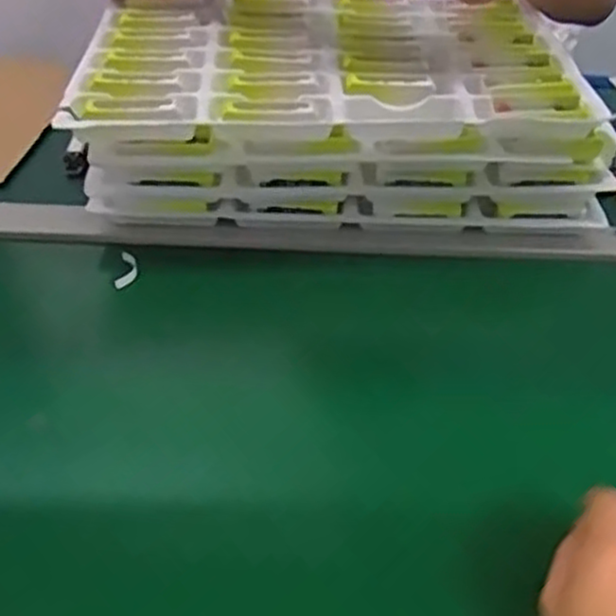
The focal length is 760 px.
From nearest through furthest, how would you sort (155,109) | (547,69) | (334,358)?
1. (155,109)
2. (547,69)
3. (334,358)

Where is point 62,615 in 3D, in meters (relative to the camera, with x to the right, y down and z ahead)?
(-0.251, 0.316, 0.798)

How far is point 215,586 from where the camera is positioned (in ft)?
2.556

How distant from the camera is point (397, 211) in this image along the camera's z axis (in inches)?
26.33

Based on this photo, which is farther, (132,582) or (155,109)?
(132,582)

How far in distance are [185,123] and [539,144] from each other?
295mm

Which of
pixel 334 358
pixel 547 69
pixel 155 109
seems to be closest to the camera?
pixel 155 109

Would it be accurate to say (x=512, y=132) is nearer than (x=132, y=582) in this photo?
Yes

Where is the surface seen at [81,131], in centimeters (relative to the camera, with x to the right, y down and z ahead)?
(-17.9, -14.0, 61.1)

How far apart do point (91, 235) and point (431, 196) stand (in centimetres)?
30.4

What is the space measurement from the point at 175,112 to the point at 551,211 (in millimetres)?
334

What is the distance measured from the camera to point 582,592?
0.368 m

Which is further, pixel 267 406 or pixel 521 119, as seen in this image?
pixel 267 406

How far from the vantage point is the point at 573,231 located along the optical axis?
0.670 m

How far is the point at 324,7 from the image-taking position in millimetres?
791

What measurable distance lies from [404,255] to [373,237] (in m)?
0.037

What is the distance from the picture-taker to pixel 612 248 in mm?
667

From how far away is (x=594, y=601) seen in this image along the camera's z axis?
1.186 ft

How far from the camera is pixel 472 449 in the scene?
73.2cm

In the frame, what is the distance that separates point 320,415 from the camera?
766 mm

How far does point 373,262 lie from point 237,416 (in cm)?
21.4

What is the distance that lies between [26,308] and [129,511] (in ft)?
0.770

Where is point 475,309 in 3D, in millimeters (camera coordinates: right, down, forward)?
(160, 2, 717)
